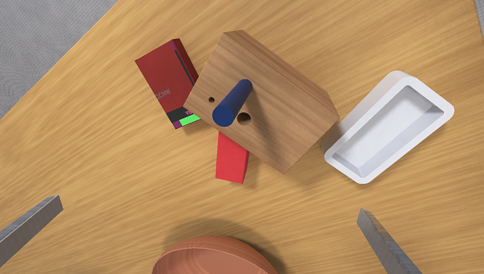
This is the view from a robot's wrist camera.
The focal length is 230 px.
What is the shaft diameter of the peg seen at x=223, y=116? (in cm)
1
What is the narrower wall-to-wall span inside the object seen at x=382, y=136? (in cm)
4
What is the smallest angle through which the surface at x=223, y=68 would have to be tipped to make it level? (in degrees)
0
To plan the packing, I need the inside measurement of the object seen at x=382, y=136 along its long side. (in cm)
8
